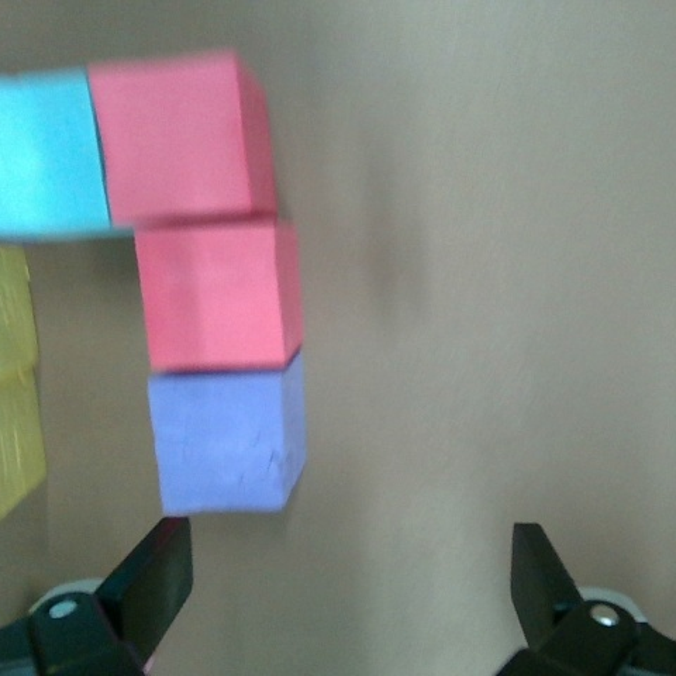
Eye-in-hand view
Q: Scanning the photo from top to bottom, do you reach the purple block at 228,428 after the orange-red block at 221,289?
A: Yes.
Q: If an object at the centre and the purple block at 228,428 were listed from right to left, would the purple block at 228,428 be listed before or after the centre object?
A: After.
Q: Would pulling the orange-red block at 221,289 to the right bring it closer to the centre of the photo?
A: Yes.
Q: Scanning the photo from top to bottom, which of the orange-red block at 221,289 or the purple block at 228,428 would you reach first?
A: The orange-red block.
